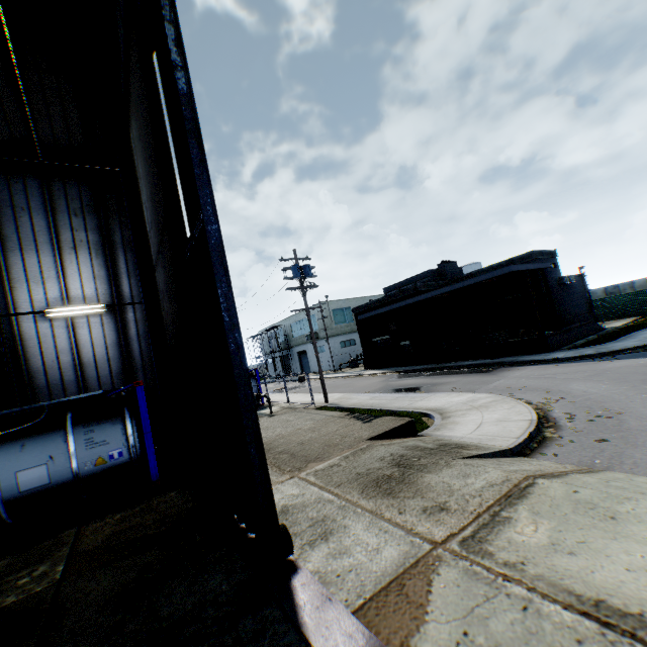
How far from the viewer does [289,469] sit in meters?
8.16

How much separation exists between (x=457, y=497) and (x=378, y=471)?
1974 mm

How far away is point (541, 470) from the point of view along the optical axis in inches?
233

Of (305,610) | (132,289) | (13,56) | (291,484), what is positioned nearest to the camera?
(305,610)

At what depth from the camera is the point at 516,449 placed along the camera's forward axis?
7.84m

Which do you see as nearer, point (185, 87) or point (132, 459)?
point (185, 87)

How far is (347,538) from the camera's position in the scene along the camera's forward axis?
472 centimetres

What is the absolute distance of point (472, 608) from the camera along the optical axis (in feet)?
10.3

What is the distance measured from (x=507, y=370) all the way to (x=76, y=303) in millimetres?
21058

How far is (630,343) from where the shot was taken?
58.2 ft

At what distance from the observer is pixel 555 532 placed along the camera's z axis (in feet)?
12.8

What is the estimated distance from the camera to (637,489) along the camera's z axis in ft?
15.4

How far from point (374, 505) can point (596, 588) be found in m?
3.02

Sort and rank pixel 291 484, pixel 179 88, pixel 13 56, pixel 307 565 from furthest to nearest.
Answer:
pixel 13 56, pixel 291 484, pixel 179 88, pixel 307 565

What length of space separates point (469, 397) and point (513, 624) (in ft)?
37.7

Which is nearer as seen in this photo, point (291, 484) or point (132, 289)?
point (291, 484)

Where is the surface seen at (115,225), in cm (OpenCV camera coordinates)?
(-774, -364, 1205)

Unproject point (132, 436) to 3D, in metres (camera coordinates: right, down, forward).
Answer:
(-5.44, 3.22, 9.24)

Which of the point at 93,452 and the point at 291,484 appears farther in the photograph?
the point at 93,452

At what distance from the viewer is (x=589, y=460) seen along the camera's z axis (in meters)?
6.78

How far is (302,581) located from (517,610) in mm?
2311

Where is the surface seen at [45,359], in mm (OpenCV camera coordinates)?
(-9550, 1235, 11133)

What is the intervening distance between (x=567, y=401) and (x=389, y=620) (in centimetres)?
1074
